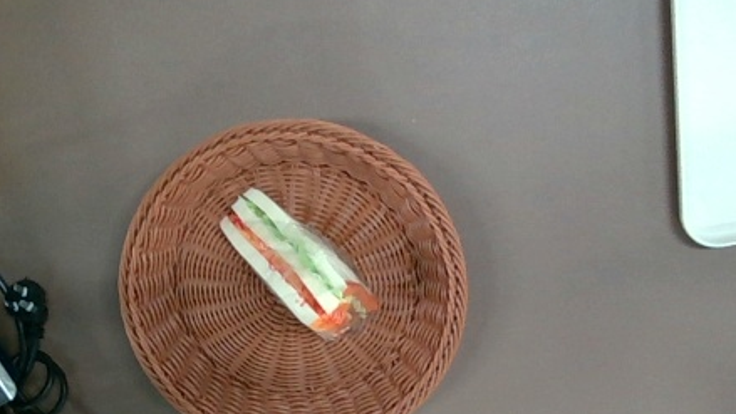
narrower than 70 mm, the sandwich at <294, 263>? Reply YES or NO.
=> YES
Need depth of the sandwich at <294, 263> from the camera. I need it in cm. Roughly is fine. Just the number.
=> 50
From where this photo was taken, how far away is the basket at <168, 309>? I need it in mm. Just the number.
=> 583
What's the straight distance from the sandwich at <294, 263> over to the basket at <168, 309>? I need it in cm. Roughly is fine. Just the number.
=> 15
